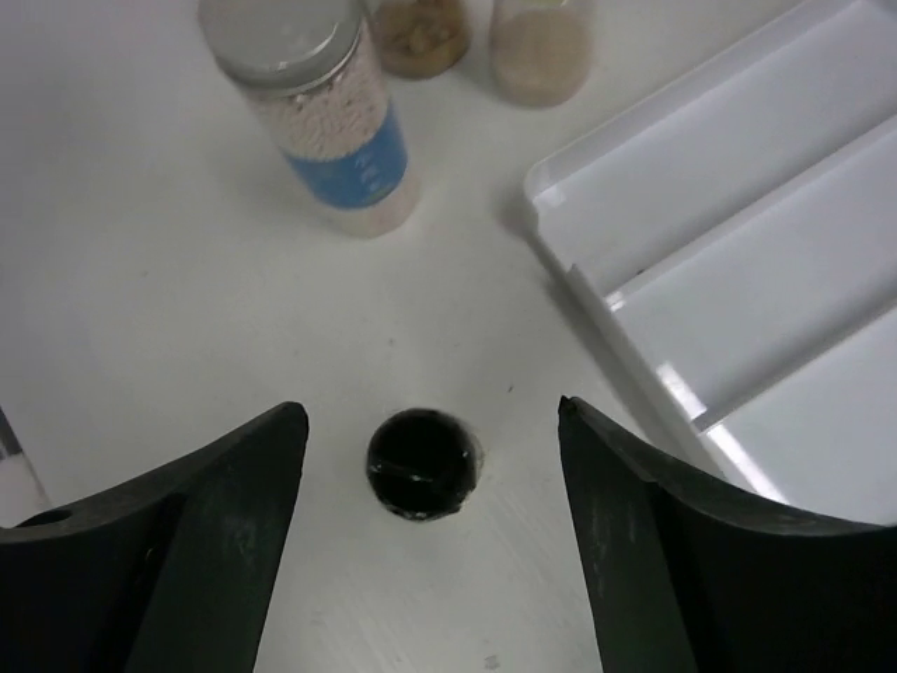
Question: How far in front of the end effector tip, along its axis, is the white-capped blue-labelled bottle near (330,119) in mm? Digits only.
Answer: 129

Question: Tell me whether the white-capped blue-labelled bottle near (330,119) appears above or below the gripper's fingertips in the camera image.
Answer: above

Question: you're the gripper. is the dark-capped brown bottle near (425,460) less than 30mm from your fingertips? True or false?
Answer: false

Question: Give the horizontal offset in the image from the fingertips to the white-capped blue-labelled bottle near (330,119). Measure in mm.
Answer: left 43

